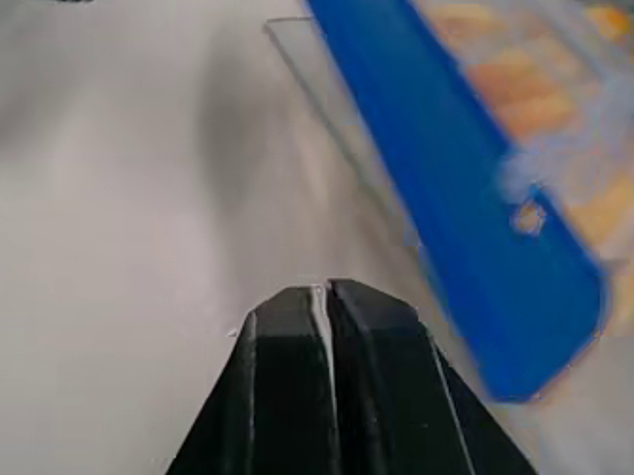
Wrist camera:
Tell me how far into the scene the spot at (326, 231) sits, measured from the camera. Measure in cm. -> 21.0 centimetres
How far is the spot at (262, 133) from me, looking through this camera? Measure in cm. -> 24.3 centimetres
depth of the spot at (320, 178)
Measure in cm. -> 22.8 centimetres
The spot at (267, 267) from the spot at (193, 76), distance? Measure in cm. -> 9.6 centimetres
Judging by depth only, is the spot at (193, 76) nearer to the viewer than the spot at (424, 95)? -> no
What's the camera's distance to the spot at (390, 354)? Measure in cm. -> 7.4 centimetres
